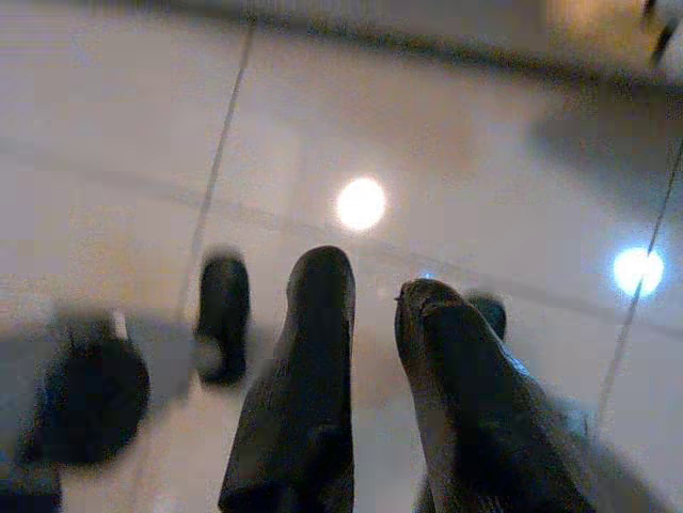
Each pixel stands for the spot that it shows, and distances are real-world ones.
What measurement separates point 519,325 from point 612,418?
16.3 cm

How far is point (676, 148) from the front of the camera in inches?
22.36

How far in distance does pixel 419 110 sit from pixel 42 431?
53.7 cm

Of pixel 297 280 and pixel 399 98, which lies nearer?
pixel 297 280

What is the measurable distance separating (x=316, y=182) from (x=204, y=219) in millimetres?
181

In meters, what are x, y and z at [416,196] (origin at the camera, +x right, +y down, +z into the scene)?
(0.106, -0.080, 0.601)

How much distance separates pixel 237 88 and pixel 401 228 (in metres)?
0.319

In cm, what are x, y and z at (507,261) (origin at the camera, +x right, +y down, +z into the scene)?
(22.7, 0.9, 58.9)

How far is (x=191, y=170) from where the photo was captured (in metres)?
0.618

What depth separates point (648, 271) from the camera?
1.866ft

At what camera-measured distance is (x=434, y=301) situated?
8.0 cm

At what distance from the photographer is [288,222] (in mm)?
626

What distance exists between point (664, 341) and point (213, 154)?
652 millimetres

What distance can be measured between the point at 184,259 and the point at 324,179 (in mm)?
232

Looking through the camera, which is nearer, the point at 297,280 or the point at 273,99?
the point at 297,280

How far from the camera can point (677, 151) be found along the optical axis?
568 mm

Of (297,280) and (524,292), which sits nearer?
(297,280)

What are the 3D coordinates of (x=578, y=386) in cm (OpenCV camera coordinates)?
(31.8, 17.5, 57.6)

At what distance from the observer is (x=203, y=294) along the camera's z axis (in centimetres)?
55.0

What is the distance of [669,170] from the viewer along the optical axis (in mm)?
570

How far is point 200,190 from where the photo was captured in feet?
2.033
